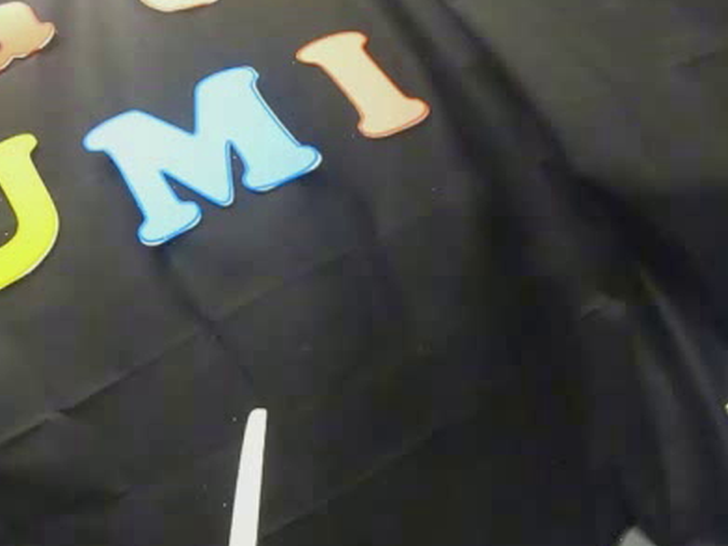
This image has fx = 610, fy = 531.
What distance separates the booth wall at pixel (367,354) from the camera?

105.6 centimetres

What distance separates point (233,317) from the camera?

100.1 centimetres

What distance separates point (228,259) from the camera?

102.8 centimetres

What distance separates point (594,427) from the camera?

120.0 centimetres

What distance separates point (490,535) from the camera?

105.9 centimetres

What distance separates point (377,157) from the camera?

117.2 centimetres

